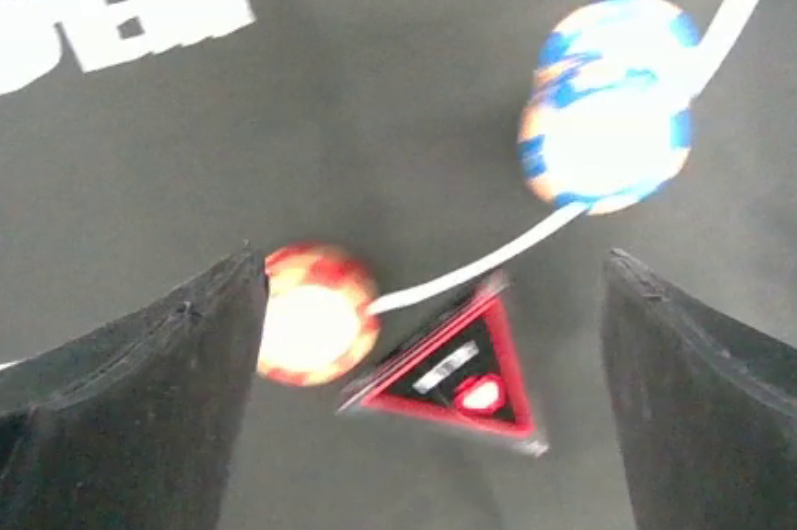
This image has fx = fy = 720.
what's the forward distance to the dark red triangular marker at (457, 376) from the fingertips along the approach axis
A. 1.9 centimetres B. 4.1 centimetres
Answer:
A
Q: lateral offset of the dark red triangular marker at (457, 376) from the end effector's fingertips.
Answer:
Right 0.9 centimetres
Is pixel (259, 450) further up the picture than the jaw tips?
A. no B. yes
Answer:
A
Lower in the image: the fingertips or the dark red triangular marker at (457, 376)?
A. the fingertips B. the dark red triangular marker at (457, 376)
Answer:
B
